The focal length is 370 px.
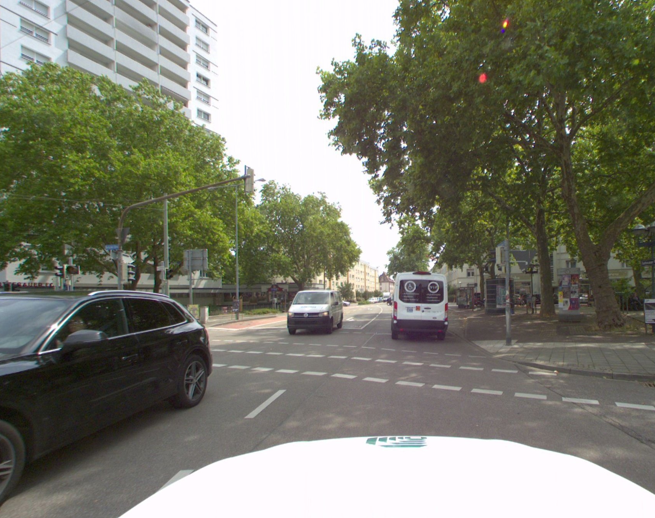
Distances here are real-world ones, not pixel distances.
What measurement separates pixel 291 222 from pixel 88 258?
23.2m

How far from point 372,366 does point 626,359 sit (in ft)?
19.1

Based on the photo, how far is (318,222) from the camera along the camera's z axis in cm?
6274

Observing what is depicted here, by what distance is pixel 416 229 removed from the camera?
34.3 metres

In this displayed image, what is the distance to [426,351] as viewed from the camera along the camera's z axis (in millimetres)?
10254

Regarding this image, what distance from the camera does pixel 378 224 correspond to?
1065 inches

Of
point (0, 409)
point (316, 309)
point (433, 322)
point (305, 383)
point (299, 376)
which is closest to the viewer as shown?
point (0, 409)

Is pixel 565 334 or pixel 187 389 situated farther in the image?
pixel 565 334

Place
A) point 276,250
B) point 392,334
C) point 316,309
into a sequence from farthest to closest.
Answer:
point 276,250 → point 316,309 → point 392,334

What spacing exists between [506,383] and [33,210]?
3514 cm

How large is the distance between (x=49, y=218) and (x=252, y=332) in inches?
809

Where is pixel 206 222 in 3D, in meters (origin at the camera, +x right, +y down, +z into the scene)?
(-9.46, -2.81, 32.85)

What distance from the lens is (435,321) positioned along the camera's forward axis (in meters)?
12.2

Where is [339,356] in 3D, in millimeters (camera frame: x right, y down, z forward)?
(341, 2515, 9638)

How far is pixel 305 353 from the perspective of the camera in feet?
33.9

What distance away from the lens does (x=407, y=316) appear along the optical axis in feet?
40.5

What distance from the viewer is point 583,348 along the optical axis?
9136 mm

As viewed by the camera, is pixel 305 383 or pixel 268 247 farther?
pixel 268 247

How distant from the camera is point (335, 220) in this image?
5606 centimetres

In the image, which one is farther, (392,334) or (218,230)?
(218,230)

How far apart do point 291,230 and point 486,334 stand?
139 ft

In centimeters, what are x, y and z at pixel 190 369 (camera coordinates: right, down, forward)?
(-192, 158, 567)

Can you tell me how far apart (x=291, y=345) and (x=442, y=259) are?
1375 inches
